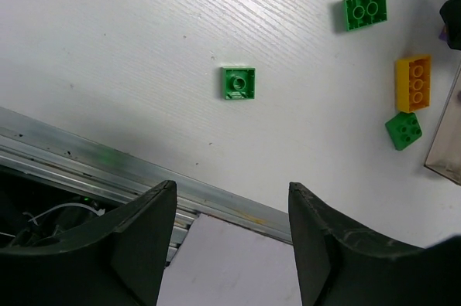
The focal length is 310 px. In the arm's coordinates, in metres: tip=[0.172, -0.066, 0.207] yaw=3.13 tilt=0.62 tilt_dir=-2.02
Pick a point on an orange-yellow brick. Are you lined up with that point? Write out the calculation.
Orange-yellow brick: pixel (412, 69)
Spot straight below the gripper: (185, 112)
Error right in the picture ~ 0.265 m
Error up in the picture ~ 0.042 m
Picture right, in the arm's axes = (cos(yaw), sin(yaw)) = (cos(3.13), sin(3.13)) = (-1.000, 0.012)
Picture up, in the arm's axes = (-sin(yaw), cos(yaw)) = (-0.012, -1.000)
Move = error right * picture right + error up * picture up = 0.265 * (-1.000, 0.012) + 0.042 * (-0.012, -1.000) = (-0.266, -0.039) m
New position = tip + move = (0.172, -0.066) + (-0.266, -0.039) = (-0.094, -0.105) m
Length of the move = sqrt((-0.266)**2 + (-0.039)**2) = 0.269 m
Lined up (within 0.02 m)? 0.269 >= 0.02, so no
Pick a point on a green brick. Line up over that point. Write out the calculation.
Green brick: pixel (366, 10)
Spot straight below the gripper: (185, 112)
Error right in the picture ~ 0.190 m
Error up in the picture ~ 0.104 m
Picture right, in the arm's axes = (cos(yaw), sin(yaw)) = (cos(3.13), sin(3.13)) = (-1.000, 0.012)
Picture up, in the arm's axes = (-sin(yaw), cos(yaw)) = (-0.012, -1.000)
Move = error right * picture right + error up * picture up = 0.190 * (-1.000, 0.012) + 0.104 * (-0.012, -1.000) = (-0.191, -0.102) m
New position = tip + move = (0.172, -0.066) + (-0.191, -0.102) = (-0.019, -0.168) m
Length of the move = sqrt((-0.191)**2 + (-0.102)**2) = 0.217 m
Lined up already (within 0.02 m)? 0.217 >= 0.02, so no
